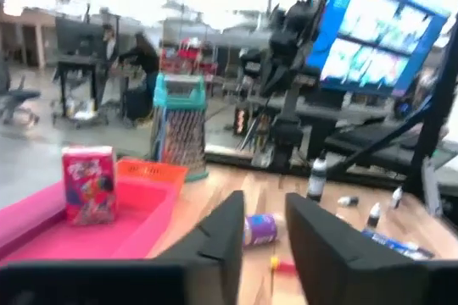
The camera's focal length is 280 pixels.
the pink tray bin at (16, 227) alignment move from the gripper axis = left 12 inches and down 6 inches
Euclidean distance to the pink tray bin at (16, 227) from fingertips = 16 inches
